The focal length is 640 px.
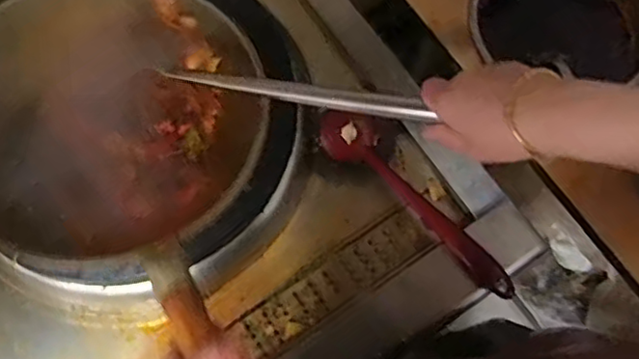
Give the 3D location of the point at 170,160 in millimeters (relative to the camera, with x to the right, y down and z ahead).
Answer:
(-155, -20, 659)

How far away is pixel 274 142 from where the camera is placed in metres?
0.72

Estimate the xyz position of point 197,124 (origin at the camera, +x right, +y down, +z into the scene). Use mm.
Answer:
(-129, -59, 670)

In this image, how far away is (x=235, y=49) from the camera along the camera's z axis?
0.65m

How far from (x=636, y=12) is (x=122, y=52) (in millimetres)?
530

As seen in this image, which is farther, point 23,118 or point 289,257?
point 289,257

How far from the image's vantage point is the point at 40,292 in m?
0.70

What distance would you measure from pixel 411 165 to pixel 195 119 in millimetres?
256

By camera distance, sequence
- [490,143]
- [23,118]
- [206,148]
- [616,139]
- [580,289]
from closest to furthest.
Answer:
[616,139] < [490,143] < [23,118] < [206,148] < [580,289]

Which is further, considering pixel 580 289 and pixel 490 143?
pixel 580 289

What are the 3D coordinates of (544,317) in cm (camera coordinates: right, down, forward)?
(42.4, 26.2, 125.2)

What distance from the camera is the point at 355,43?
30.57 inches

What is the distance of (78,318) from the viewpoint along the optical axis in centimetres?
69.8

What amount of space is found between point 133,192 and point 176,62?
0.14 metres

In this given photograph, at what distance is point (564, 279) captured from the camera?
1.24 metres

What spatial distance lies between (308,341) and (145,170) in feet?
0.84

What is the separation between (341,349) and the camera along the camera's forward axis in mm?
711

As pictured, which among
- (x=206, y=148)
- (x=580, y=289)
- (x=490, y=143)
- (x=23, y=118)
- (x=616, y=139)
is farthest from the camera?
(x=580, y=289)

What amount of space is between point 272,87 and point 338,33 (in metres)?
0.24

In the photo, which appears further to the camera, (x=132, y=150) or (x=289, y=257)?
(x=289, y=257)

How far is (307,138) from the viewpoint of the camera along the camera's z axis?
28.80 inches

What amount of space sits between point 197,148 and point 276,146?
9.6 centimetres

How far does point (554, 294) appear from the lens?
4.079ft
